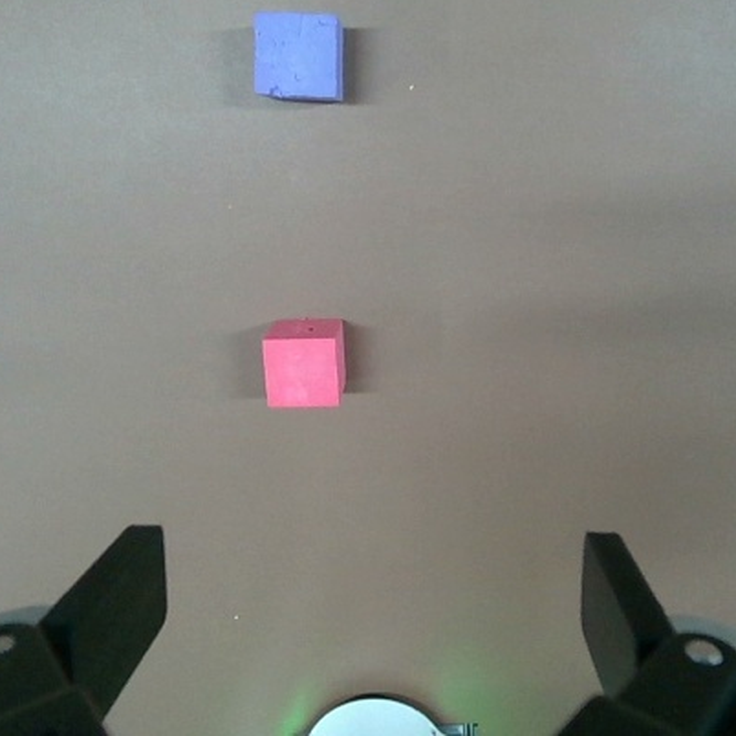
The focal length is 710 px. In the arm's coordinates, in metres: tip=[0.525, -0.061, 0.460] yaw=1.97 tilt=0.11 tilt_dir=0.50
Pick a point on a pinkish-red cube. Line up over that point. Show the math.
Pinkish-red cube: at (301, 346)
Spot straight below the gripper: (401, 273)
Error right in the image ≈ -0.083 m
Error up in the image ≈ -0.050 m
Image right, in the arm's axes = (cos(yaw), sin(yaw)) = (cos(1.97), sin(1.97)) = (-0.389, 0.921)
Image up, in the arm's axes = (-sin(yaw), cos(yaw)) = (-0.921, -0.389)
Move = error right × image right + error up × image up = -0.083 × (-0.389, 0.921) + (-0.050) × (-0.921, -0.389) = (0.078, -0.057) m
Target = tip + move = (0.525, -0.061) + (0.078, -0.057) = (0.603, -0.118) m
Length of the move = √(0.078² + (-0.057)²) = 0.097 m
Lined up to begin with (within 0.02 m)? 0.097 ≥ 0.02, so no
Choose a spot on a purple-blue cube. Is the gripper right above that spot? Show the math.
Purple-blue cube: at (297, 44)
Spot straight below the gripper: (401, 273)
Error right in the image ≈ -0.072 m
Error up in the image ≈ 0.182 m
Image right, in the arm's axes = (cos(yaw), sin(yaw)) = (cos(1.97), sin(1.97)) = (-0.389, 0.921)
Image up, in the arm's axes = (-sin(yaw), cos(yaw)) = (-0.921, -0.389)
Move = error right × image right + error up × image up = -0.072 × (-0.389, 0.921) + 0.182 × (-0.921, -0.389) = (-0.140, -0.137) m
Target = tip + move = (0.525, -0.061) + (-0.140, -0.137) = (0.385, -0.198) m
Length of the move = √((-0.140)² + (-0.137)²) = 0.196 m
Lined up (within 0.02 m)? 0.196 ≥ 0.02, so no
